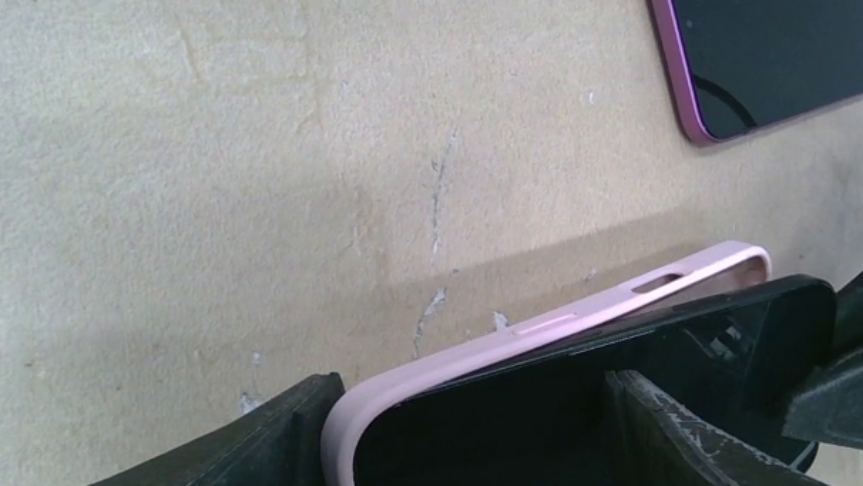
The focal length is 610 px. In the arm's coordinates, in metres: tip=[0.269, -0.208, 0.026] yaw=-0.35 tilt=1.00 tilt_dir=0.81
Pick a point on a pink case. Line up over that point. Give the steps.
Pink case: at (416, 376)
Spot straight below the gripper: (475, 385)
Gap right in the picture: about -0.019 m
Gap up in the picture: about 0.004 m
Picture right, in the arm's axes = (cos(yaw), sin(yaw)) = (cos(-0.35), sin(-0.35)) = (0.939, -0.343)
Picture up, in the arm's axes = (-sin(yaw), cos(yaw)) = (0.343, 0.939)
Move = gap right * picture right + gap up * picture up = -0.019 * (0.939, -0.343) + 0.004 * (0.343, 0.939) = (-0.016, 0.010) m
New position = tip + move = (0.269, -0.208) + (-0.016, 0.010) = (0.253, -0.198) m
Distance to move = sqrt((-0.016)^2 + 0.010^2) = 0.019 m
Lined up to begin with (within 0.02 m)? 0.019 < 0.02, so yes
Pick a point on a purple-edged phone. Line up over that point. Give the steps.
Purple-edged phone: at (761, 2)
Spot straight below the gripper: (475, 385)
Gap right in the picture: about 0.132 m
Gap up in the picture: about 0.139 m
Picture right, in the arm's axes = (cos(yaw), sin(yaw)) = (cos(-0.35), sin(-0.35)) = (0.939, -0.343)
Picture up, in the arm's axes = (-sin(yaw), cos(yaw)) = (0.343, 0.939)
Move = gap right * picture right + gap up * picture up = 0.132 * (0.939, -0.343) + 0.139 * (0.343, 0.939) = (0.172, 0.085) m
New position = tip + move = (0.269, -0.208) + (0.172, 0.085) = (0.441, -0.123) m
Distance to move = sqrt(0.172^2 + 0.085^2) = 0.192 m
Lined up to begin with (within 0.02 m)? 0.192 >= 0.02, so no
